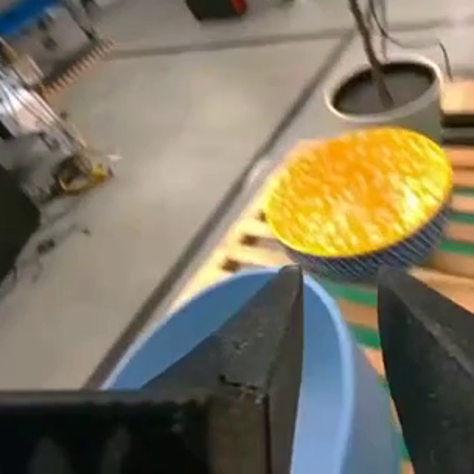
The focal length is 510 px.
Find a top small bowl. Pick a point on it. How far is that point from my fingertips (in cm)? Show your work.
Where the fingertips would meet: at (341, 287), depth ~ 11.0 cm
Top small bowl: at (361, 188), depth ~ 34.4 cm
Ahead = object depth - fingertip depth = 34.4 - 11.0 = 23.4 cm
Right of the fingertips ~ 3.5 cm
Down from the fingertips ~ -2.6 cm
Distance = sqrt(ahead**2 + right**2 + down**2) = sqrt(23.4**2 + 3.5**2 + (-2.6)**2) = 23.8 cm
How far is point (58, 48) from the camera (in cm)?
443.4
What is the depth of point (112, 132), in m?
3.049
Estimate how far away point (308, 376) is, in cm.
21.5
